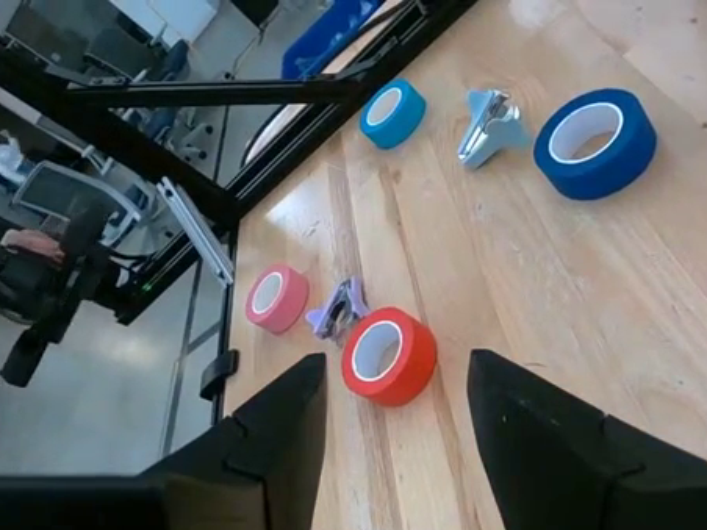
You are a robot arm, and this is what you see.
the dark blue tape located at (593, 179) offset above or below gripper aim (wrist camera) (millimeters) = up 13
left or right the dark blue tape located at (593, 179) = right
